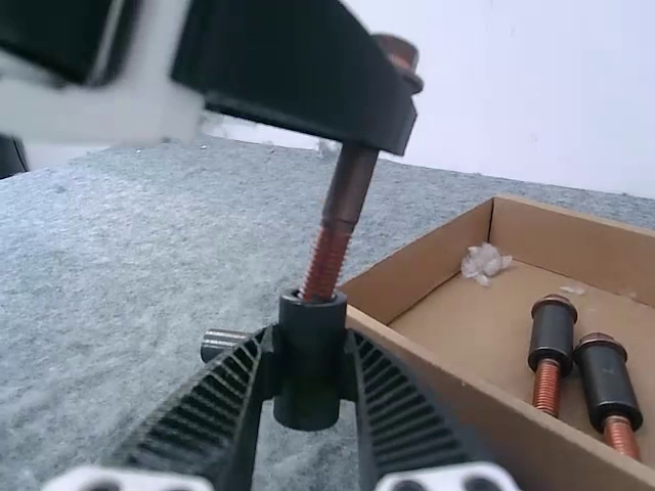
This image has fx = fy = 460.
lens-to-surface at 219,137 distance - 59.2 cm
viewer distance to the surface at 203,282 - 29.5 cm
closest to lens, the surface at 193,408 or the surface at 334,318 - the surface at 193,408
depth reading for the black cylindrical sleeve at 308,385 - 11.9 cm
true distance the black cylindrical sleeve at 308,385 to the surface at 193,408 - 3.6 cm
